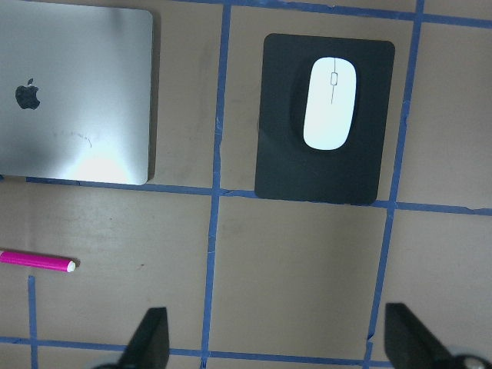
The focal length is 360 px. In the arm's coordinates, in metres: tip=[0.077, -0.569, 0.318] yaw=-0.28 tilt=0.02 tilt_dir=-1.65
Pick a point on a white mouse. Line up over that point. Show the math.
White mouse: at (328, 115)
Where the gripper would land: (256, 200)
Offset right in the image ≈ 0.090 m
Offset up in the image ≈ 0.109 m
Image right, in the arm's axes = (cos(yaw), sin(yaw)) = (cos(-0.28), sin(-0.28)) = (0.961, -0.276)
Image up, in the arm's axes = (-sin(yaw), cos(yaw)) = (0.276, 0.961)
Move = offset right × image right + offset up × image up = 0.090 × (0.961, -0.276) + 0.109 × (0.276, 0.961) = (0.117, 0.080) m
Target = tip + move = (0.077, -0.569) + (0.117, 0.080) = (0.194, -0.489) m
Length of the move = √(0.117² + 0.080²) = 0.142 m
Lined up to begin with (within 0.02 m)? 0.142 ≥ 0.02, so no
